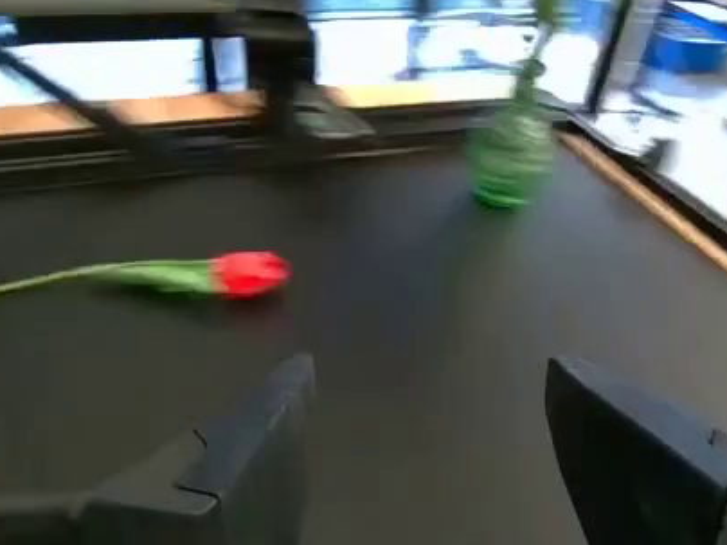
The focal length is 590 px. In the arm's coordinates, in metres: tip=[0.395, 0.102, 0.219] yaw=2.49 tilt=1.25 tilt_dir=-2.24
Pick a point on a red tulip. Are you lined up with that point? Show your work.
Red tulip: pixel (249, 272)
Going straight down, the gripper lands: below the image
Gap right in the image ~ -0.103 m
Gap up in the image ~ 0.260 m
Image right, in the arm's axes = (cos(yaw), sin(yaw)) = (cos(2.49), sin(2.49)) = (-0.795, 0.606)
Image up, in the arm's axes = (-sin(yaw), cos(yaw)) = (-0.606, -0.795)
Move = gap right * image right + gap up * image up = -0.103 * (-0.795, 0.606) + 0.260 * (-0.606, -0.795) = (-0.076, -0.269) m
Target = tip + move = (0.395, 0.102) + (-0.076, -0.269) = (0.319, -0.167) m
Length of the move = sqrt((-0.076)**2 + (-0.269)**2) = 0.280 m
Lined up (within 0.02 m)? 0.280 >= 0.02, so no
